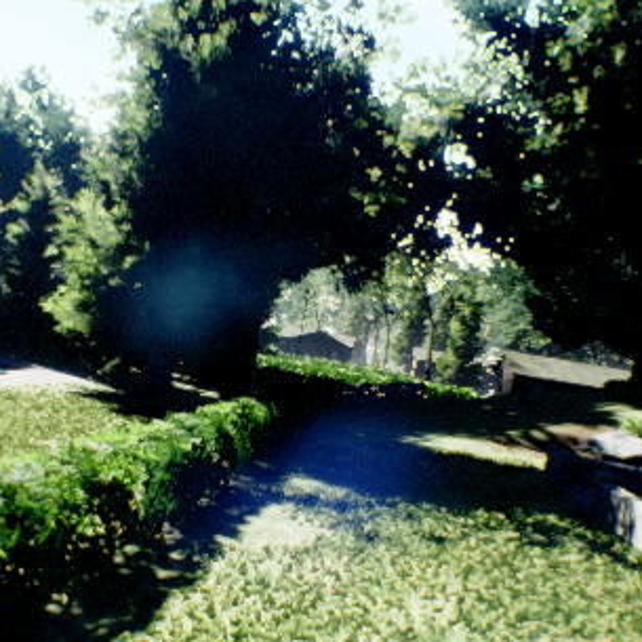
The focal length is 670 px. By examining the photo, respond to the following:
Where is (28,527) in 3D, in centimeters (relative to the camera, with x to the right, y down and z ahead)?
(-297, 209, 639)

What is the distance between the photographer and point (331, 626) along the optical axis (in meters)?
7.93

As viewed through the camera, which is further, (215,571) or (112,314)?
(112,314)

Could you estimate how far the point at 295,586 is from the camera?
9.15 m

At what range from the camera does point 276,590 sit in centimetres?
898

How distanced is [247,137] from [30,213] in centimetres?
2103

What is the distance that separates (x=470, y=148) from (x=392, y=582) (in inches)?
1722

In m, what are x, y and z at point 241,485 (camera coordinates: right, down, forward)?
(-2.06, 4.17, 16.52)

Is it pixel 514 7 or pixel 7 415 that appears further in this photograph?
pixel 514 7

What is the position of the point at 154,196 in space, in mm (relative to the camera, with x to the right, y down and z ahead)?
(-7643, -5522, 30483)

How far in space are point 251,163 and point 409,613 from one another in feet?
79.6

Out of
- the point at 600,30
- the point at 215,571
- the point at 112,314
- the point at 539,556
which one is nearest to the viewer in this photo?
the point at 215,571

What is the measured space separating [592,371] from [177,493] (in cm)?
6778

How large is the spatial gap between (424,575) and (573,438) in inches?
945

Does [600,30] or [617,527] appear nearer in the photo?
[617,527]

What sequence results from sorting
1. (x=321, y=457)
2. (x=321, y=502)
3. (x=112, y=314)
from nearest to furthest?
(x=321, y=502)
(x=321, y=457)
(x=112, y=314)

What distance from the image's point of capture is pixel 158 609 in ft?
26.2

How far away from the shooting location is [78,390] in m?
29.3

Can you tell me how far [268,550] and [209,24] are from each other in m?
28.9

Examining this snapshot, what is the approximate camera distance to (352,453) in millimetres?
24886

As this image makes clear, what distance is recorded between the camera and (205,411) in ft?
50.1

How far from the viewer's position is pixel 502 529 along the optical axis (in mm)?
13682

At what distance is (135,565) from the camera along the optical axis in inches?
376
